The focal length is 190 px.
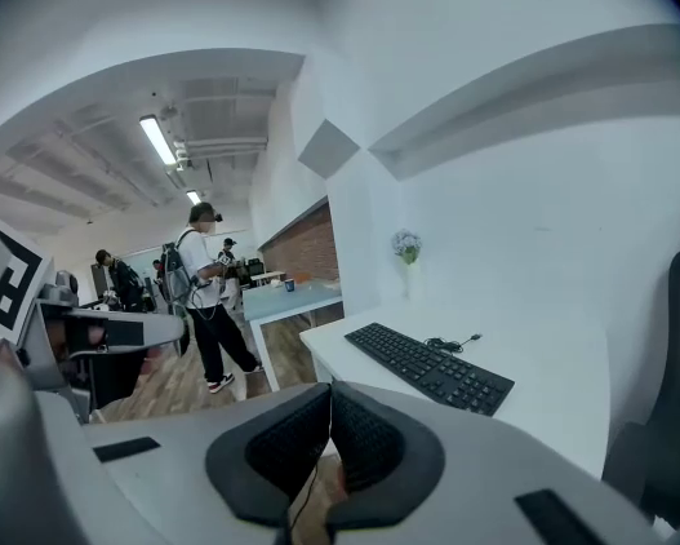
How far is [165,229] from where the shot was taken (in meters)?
3.965

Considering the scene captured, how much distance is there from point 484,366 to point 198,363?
270.6cm

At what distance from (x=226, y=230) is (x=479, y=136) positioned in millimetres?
5354

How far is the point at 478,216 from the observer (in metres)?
0.626

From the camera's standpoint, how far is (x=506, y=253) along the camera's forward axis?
0.556 metres

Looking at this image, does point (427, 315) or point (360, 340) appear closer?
point (360, 340)

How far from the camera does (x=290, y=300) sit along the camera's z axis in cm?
134.5

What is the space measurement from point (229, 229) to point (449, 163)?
17.077 ft

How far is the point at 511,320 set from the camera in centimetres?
49.9

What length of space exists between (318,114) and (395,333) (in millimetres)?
994

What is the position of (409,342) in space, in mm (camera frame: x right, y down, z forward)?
(191, 190, 495)

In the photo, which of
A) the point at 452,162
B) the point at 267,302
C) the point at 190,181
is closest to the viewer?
the point at 452,162

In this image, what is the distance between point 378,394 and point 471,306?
30.37 inches

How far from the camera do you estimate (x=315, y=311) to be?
2.431 meters

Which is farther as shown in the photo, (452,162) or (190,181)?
(190,181)

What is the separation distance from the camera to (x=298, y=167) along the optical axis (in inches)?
66.41

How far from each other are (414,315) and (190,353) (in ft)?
9.627

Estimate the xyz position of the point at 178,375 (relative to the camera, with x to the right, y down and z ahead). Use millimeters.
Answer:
(-1827, 1142, 1646)

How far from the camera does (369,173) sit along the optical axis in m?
0.849

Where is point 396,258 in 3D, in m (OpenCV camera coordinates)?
(0.274, -0.067, 0.926)

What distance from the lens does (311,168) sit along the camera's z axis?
1.132 metres

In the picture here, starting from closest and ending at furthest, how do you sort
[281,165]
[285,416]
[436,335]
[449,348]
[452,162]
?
[285,416]
[449,348]
[436,335]
[452,162]
[281,165]

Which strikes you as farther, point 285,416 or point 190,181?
point 190,181
